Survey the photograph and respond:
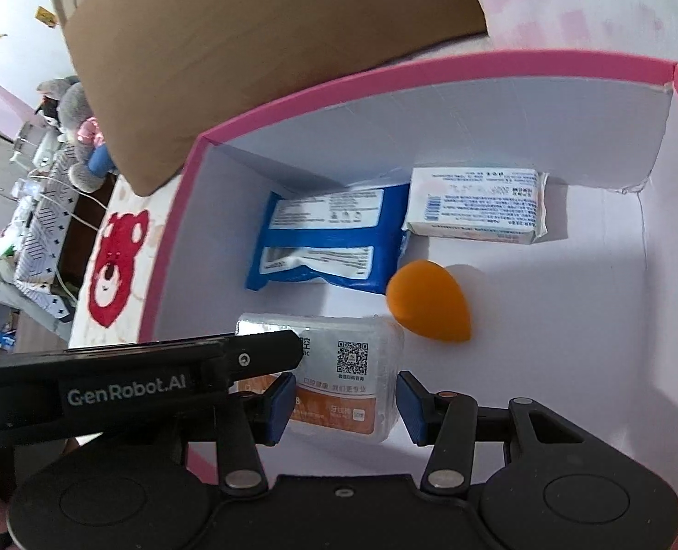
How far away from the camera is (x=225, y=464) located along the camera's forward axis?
0.057 metres

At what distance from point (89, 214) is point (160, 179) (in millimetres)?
743

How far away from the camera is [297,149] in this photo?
222 millimetres

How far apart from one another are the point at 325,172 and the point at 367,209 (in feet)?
0.146

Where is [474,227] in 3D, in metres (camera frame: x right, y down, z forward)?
(0.076, -0.028, 0.184)

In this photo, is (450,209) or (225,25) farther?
(225,25)

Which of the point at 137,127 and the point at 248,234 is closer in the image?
the point at 248,234

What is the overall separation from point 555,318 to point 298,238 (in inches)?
7.14

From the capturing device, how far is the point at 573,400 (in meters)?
0.145

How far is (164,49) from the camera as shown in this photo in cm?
28.0

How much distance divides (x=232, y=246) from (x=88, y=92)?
0.453 meters

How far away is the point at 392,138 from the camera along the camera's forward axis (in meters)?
0.187

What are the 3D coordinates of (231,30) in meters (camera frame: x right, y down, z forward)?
(-0.098, -0.226, 0.245)

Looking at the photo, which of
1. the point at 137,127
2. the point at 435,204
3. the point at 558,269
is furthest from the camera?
the point at 137,127

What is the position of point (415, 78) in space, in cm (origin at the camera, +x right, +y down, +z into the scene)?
(3.4, -8.9, 13.4)

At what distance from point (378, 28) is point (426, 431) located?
282 mm

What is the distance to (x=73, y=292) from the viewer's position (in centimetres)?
92.0

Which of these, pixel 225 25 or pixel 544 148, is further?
pixel 225 25

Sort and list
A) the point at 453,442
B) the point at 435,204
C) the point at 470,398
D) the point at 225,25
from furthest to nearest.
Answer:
1. the point at 225,25
2. the point at 435,204
3. the point at 470,398
4. the point at 453,442

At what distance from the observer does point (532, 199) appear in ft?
0.545

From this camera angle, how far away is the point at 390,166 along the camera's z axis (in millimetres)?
218

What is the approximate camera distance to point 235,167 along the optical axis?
0.250 metres

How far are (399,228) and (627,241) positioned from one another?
0.483 ft
